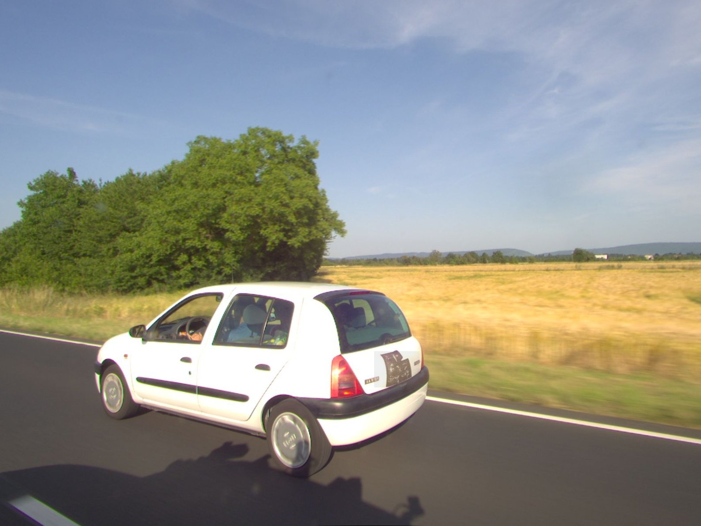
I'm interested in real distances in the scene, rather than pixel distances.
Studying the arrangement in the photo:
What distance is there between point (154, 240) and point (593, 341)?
25.4 m

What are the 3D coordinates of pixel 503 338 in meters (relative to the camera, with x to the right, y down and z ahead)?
(3.11, 1.47, 8.63)

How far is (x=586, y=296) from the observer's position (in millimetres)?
20496

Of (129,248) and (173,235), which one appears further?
(129,248)

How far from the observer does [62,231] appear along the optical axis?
35.8 meters

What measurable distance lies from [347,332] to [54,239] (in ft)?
130

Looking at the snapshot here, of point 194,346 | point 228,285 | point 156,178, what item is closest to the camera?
point 194,346

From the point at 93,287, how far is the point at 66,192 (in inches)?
599

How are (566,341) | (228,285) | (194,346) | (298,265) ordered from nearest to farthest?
1. (194,346)
2. (566,341)
3. (228,285)
4. (298,265)

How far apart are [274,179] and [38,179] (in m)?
25.3

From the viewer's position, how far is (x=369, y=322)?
2995 millimetres

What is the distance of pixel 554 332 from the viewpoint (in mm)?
8539

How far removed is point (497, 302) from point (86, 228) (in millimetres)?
30073

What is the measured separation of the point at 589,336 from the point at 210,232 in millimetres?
29687

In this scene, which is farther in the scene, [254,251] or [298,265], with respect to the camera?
[298,265]

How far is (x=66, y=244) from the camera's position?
3579cm

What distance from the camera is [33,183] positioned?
132 ft

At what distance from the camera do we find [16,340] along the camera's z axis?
33.3 feet

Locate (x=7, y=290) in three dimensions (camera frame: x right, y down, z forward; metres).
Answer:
(-20.24, 1.59, 26.23)

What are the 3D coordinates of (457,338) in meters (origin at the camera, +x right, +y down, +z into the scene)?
(2.34, 1.58, 9.26)

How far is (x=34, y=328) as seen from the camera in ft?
40.0

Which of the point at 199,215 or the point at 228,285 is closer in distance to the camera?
the point at 199,215

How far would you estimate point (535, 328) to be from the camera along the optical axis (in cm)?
888
